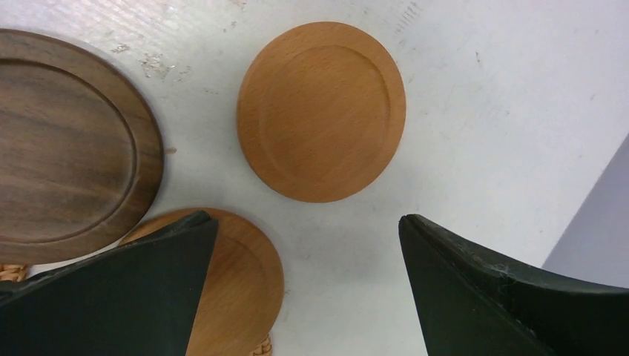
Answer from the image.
Q1. Estimate the distance between the camera and the point at <305, 120>. Use cm.
A1. 15.9 centimetres.

Q2. Can you tell how far the dark brown coaster at <67, 144> is from the camera? Use cm.
A2. 12.7 centimetres.

Q3. How much distance separates the camera from the point at <474, 113>? Use cm.
A3. 20.0 centimetres.

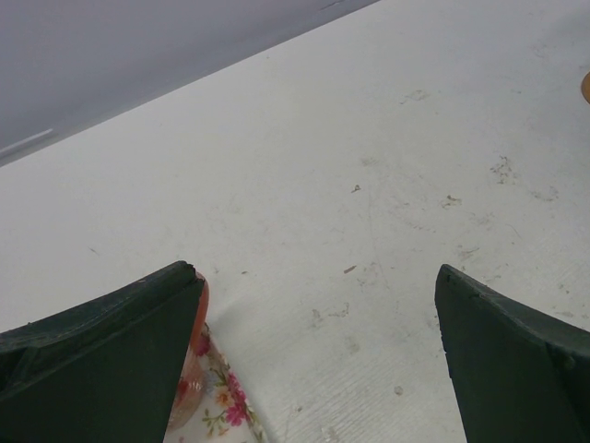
Q4. Estimate the distance between the camera and the floral tray at <225, 410>. Use cm.
A4. 30.7 centimetres.

Q5. Can you tell how far the point at <95, 338> is from the camera? Use cm.
A5. 8.8 centimetres.

Q6. How much distance separates the camera from the point at <183, 299>? Use cm.
A6. 13.7 centimetres.

